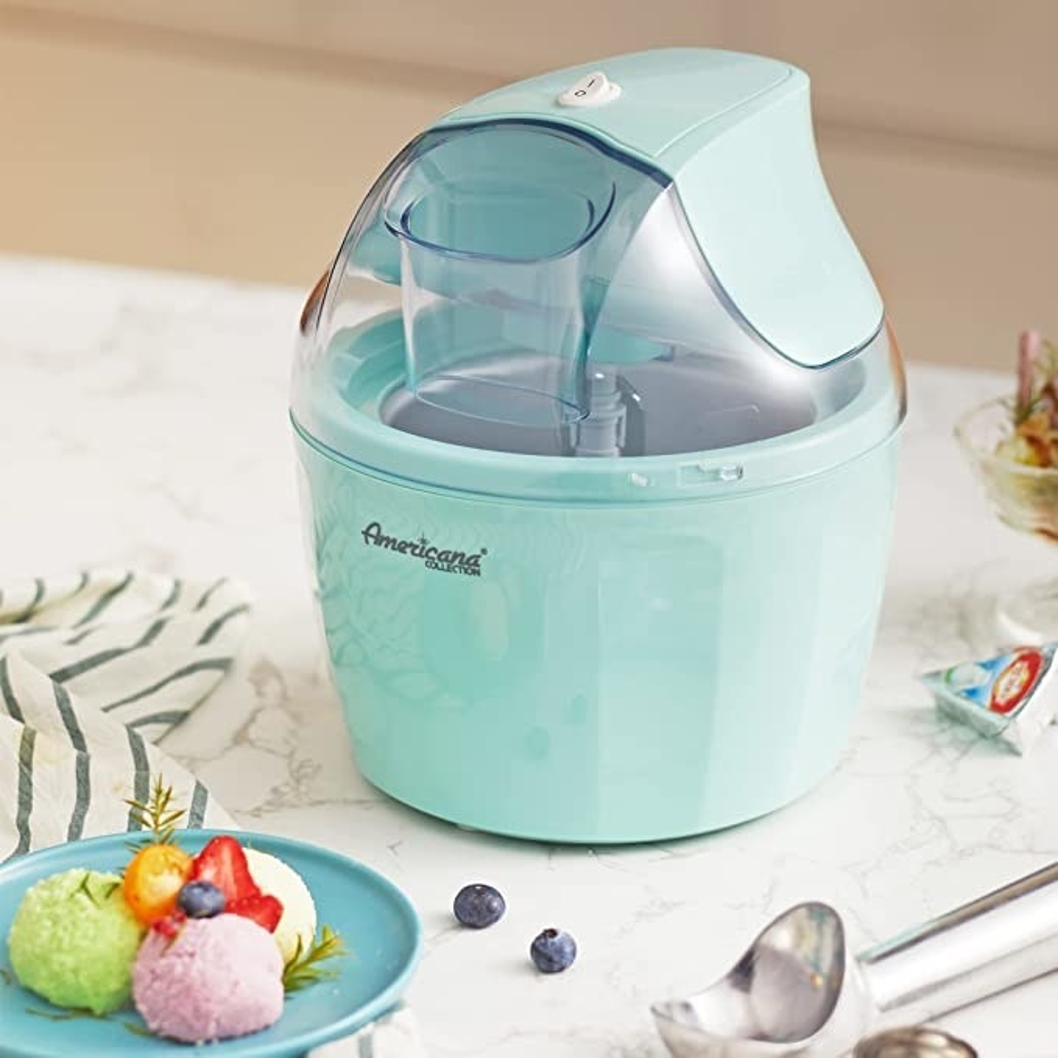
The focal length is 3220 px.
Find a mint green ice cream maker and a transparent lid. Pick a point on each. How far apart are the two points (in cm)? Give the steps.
Mint green ice cream maker: at (603, 455), depth ≈ 117.1 cm
Transparent lid: at (550, 312), depth ≈ 117.5 cm
Difference in the image plane ≈ 5.6 cm
Depth difference = 117.5 − 117.1 = 0.4 cm
Distance = √(difference in the image plane² + depth difference²) = √(5.6² + 0.4²) = 5.6 cm
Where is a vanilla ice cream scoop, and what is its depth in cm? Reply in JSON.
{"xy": [289, 898], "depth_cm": 110.4}
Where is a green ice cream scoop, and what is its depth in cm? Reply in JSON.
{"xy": [75, 941], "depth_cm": 107.7}
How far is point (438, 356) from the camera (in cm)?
122.9
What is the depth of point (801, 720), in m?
1.23
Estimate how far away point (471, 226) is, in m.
1.20
